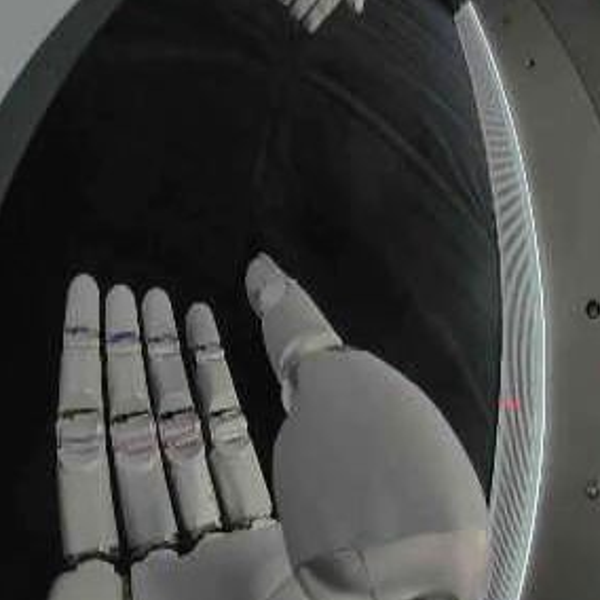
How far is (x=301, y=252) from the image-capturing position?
2.512 feet

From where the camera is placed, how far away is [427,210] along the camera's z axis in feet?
3.754

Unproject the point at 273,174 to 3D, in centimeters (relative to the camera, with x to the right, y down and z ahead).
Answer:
(-6.8, -27.7, 75.8)

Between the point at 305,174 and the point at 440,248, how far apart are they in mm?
669

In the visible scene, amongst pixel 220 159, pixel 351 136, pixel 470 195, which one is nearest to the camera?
pixel 220 159

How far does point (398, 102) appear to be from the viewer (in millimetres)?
1201

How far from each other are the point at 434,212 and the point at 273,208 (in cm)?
78.9

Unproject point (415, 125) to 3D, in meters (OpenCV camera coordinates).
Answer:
(0.549, -0.677, 1.239)

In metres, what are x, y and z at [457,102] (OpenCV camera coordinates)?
(1.067, -1.104, 1.656)

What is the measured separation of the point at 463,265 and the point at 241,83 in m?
1.104

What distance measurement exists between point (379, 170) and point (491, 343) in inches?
35.53

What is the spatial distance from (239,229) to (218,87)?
35.7 cm

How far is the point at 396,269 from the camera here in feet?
3.158

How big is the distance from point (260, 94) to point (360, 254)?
19.48 inches

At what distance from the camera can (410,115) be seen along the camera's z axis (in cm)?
124.0

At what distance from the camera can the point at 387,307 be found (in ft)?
2.974

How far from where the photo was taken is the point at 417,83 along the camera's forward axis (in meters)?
1.367

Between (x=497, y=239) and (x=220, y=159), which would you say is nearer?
(x=220, y=159)

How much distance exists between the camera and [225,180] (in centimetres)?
67.5

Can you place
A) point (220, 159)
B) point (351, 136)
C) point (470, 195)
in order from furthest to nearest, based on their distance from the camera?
1. point (470, 195)
2. point (351, 136)
3. point (220, 159)

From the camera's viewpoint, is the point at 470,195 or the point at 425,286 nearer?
the point at 425,286

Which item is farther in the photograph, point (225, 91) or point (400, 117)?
point (400, 117)

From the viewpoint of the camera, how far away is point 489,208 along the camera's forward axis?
156.6 cm
